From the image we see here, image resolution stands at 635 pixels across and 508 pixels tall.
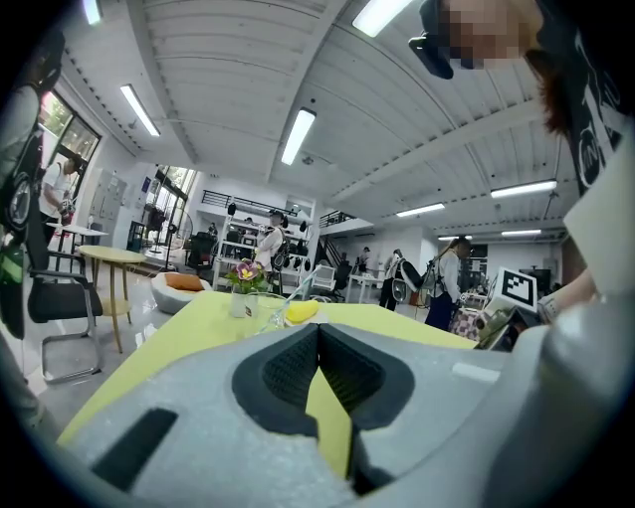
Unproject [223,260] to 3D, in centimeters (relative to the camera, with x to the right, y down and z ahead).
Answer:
(-179.5, 14.1, 259.2)

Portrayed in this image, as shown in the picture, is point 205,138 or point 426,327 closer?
point 426,327

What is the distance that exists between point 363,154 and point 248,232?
9.289 feet

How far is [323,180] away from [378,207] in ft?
6.357

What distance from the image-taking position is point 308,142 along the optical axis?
2.237m

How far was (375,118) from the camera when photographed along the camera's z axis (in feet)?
4.962

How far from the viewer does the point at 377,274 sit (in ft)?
16.877

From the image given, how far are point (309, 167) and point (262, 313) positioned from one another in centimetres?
338.6

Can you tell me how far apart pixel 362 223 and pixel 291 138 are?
12.796ft

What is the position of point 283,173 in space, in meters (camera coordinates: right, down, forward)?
(-0.842, -1.980, 3.357)

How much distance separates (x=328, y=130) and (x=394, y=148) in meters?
1.094

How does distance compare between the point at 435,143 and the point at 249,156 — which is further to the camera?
the point at 249,156

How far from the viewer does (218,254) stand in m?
2.643

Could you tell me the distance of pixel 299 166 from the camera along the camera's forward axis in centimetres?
299.7

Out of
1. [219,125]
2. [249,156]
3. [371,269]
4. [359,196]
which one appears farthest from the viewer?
[371,269]

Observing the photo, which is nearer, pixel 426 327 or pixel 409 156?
pixel 426 327

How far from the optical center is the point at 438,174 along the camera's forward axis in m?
2.178

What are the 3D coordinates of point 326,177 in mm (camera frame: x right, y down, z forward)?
(223, -1797, 3269)

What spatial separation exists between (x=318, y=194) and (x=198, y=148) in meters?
3.249

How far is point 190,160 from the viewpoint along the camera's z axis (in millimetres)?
2500

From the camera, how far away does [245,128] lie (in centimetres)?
192.7

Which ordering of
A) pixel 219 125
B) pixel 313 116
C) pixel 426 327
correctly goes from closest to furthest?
pixel 426 327 → pixel 313 116 → pixel 219 125

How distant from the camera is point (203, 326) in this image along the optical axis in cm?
25.6
